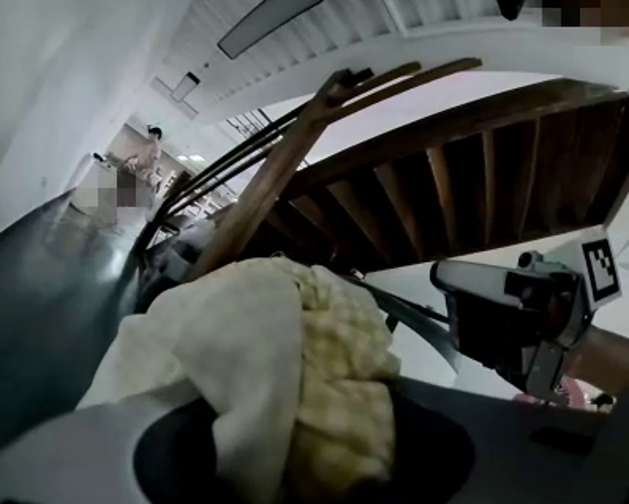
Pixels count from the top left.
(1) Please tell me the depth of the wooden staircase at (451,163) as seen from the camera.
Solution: Around 1250mm.
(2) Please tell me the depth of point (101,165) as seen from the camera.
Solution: Around 2411mm.
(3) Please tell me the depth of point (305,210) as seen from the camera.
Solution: Around 1576mm.
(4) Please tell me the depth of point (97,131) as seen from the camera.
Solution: Around 2072mm.
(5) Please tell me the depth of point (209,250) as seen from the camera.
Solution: Around 1298mm.
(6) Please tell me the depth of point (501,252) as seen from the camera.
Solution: Around 1699mm.
